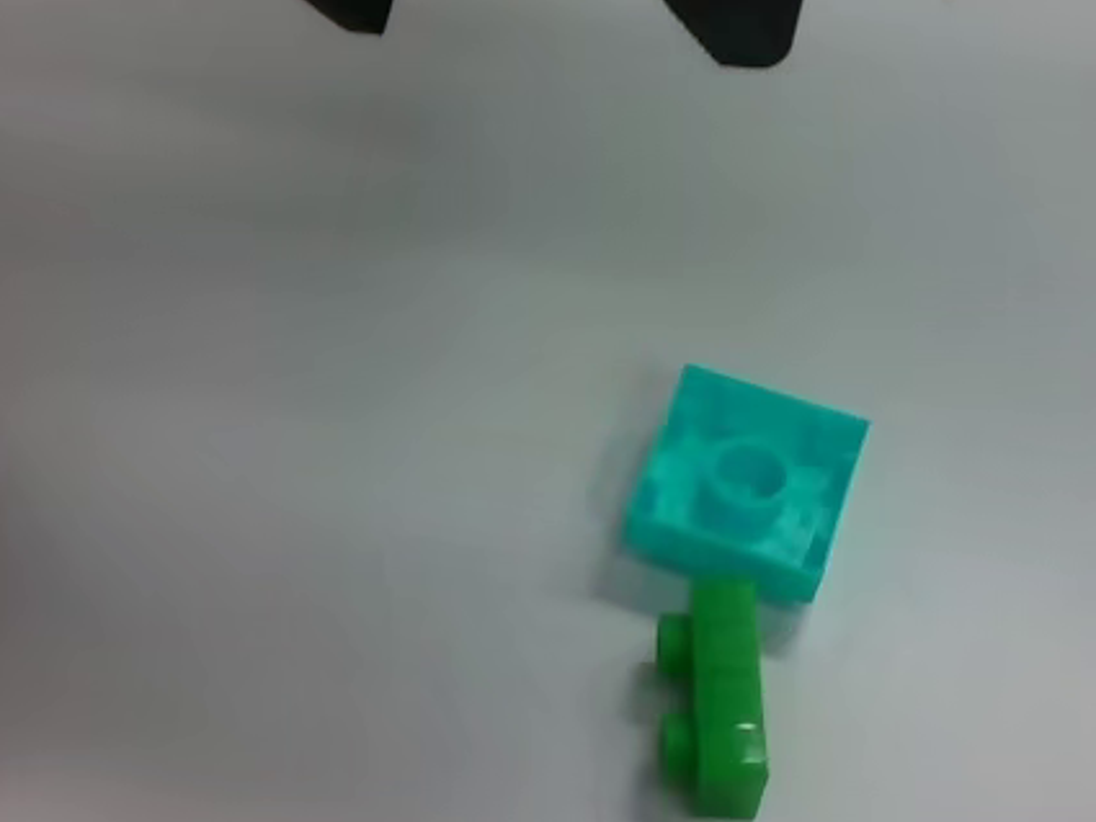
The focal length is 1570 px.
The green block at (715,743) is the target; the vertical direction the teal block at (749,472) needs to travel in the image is down.
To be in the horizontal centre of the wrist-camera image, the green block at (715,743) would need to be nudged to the left.
